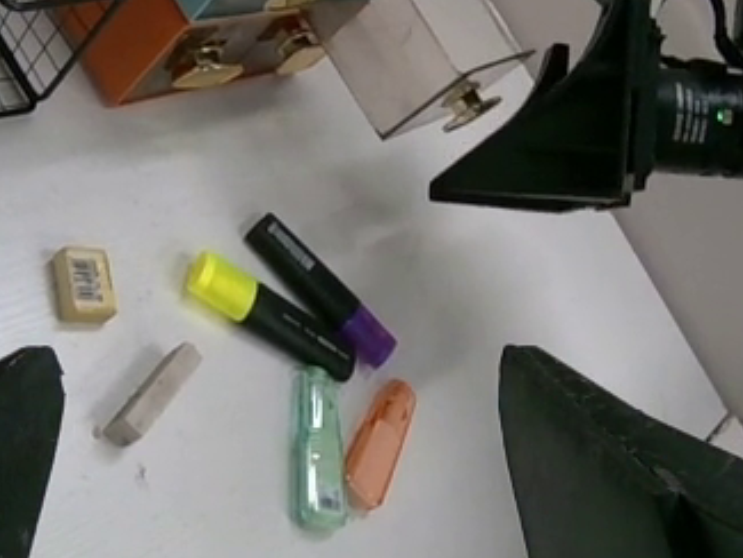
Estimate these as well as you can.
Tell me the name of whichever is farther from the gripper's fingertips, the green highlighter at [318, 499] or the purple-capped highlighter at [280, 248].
purple-capped highlighter
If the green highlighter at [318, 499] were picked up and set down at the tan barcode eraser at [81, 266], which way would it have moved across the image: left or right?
left
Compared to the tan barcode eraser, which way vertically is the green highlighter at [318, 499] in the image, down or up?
down
